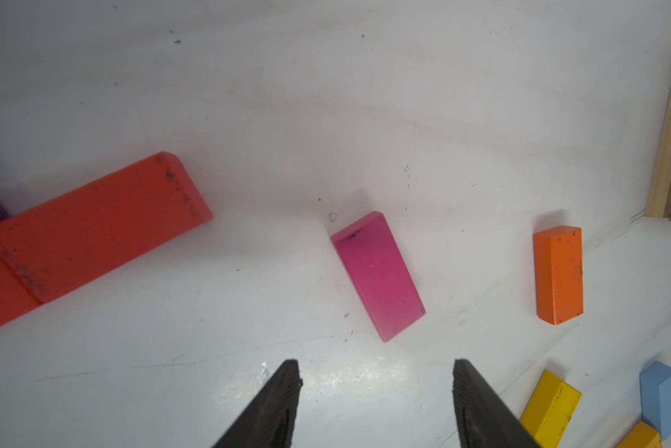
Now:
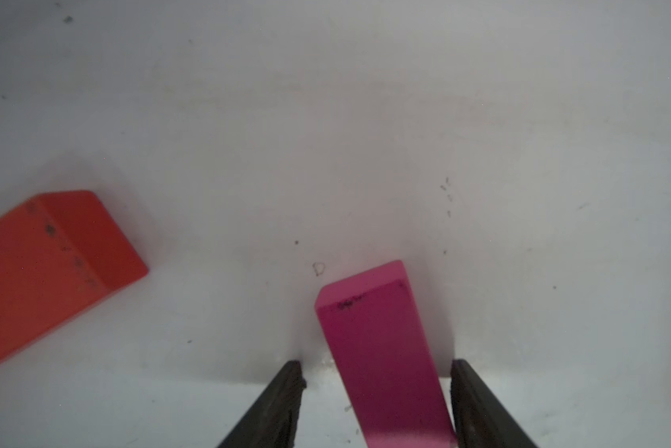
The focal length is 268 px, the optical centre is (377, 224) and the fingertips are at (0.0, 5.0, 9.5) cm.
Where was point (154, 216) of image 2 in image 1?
[222, 177]
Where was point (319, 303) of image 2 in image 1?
[335, 237]
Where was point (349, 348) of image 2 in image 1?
[356, 264]
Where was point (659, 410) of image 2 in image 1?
[515, 304]
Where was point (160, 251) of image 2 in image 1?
[223, 202]
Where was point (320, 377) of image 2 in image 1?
[333, 291]
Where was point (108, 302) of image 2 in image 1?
[192, 233]
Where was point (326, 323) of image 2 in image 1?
[340, 249]
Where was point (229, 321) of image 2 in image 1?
[270, 252]
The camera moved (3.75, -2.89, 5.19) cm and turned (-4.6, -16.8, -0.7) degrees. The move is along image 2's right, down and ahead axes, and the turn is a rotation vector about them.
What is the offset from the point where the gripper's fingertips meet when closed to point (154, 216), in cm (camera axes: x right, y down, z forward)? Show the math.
Match in image 1: (222, 177)
Lens distortion: small
Corrected for the turn = (222, 177) rotated by (4.6, 16.8, 0.7) degrees = (313, 160)
Parallax in x = 313 - 154 = 159 px
Pixels from centre = 313 - 377 = -64 px
Depth = (focal length · move right - pixels from centre · move ahead) / parallax = (268 · 3.75 - (-64) · 5.19) / 159 = (1005 - (-332.16)) / 159 = 1337.16 / 159 = 8.4 cm
Right of the camera = (x - centre x) · depth / focal length = (154 - 377) · 8.4 / 268 = -7.0 cm
Down from the camera = (y - centre y) · depth / focal length = (216 - 224) · 8.4 / 268 = -0.3 cm
Offset = (right, down, depth) - fingertips = (-7.0, -0.3, 8.4) - (0.0, 5.0, 9.5) = (-7.0, -5.3, -1.1) cm
If I closed now, would that point be between the fingertips? no
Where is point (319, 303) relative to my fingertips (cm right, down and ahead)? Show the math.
Match in image 1: (335, 237)
Lens distortion: small
Corrected for the turn = (335, 237) rotated by (4.6, 16.8, 0.7) degrees = (414, 215)
Parallax in x = 414 - 319 = 95 px
Pixels from centre = 414 - 377 = 37 px
Depth = (focal length · move right - pixels from centre · move ahead) / parallax = (268 · 3.75 - 37 · 5.19) / 95 = (1005 - 192.03) / 95 = 812.97 / 95 = 8.6 cm
Right of the camera ≈ -1.8 cm
Down from the camera ≈ 2.3 cm
Offset = (right, down, depth) - fingertips = (-1.8, 2.3, 8.6) - (0.0, 5.0, 9.5) = (-1.8, -2.7, -0.9) cm
If I closed now, would that point be between the fingertips? no
